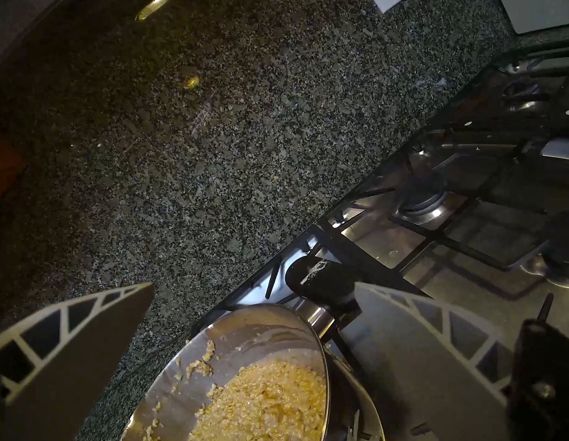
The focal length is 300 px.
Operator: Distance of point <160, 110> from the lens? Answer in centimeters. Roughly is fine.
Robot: 50 centimeters
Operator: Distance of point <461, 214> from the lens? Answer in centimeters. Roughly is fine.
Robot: 35 centimeters
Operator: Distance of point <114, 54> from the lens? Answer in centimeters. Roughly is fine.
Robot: 45 centimeters
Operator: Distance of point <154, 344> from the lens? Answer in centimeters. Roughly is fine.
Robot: 60 centimeters
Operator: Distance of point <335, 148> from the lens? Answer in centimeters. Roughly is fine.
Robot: 60 centimeters
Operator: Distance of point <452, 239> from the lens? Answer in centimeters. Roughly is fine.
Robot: 33 centimeters
